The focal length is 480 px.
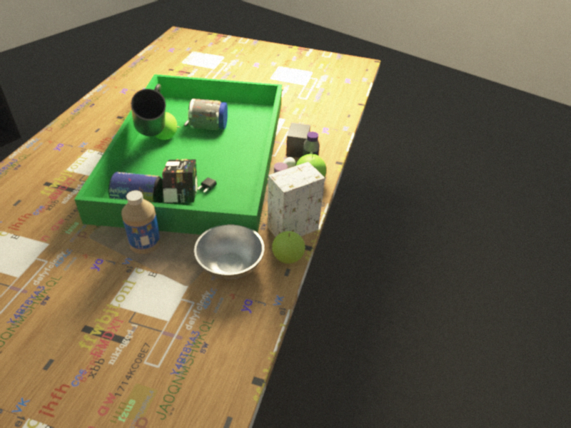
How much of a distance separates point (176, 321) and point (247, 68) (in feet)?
3.505

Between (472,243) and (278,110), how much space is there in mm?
1283

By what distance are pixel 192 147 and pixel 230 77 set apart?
0.433 metres

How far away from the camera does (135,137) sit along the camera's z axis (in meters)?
1.339

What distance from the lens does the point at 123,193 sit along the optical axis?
109.3 centimetres

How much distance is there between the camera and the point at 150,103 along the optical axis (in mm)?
1265

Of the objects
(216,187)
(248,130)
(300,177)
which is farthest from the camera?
(248,130)

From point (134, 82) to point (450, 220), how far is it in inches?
61.83

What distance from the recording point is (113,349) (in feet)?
2.824

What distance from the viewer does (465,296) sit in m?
1.987

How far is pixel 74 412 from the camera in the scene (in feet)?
2.542

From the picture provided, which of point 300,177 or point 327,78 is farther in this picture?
point 327,78

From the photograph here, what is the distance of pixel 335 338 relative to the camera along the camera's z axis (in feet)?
5.951

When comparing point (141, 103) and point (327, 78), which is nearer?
point (141, 103)

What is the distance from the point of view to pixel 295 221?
104.6 centimetres

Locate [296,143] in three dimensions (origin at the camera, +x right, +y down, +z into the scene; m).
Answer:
(0.030, -0.189, 1.284)

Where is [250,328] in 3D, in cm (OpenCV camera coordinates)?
(-6.7, 21.7, 90.5)
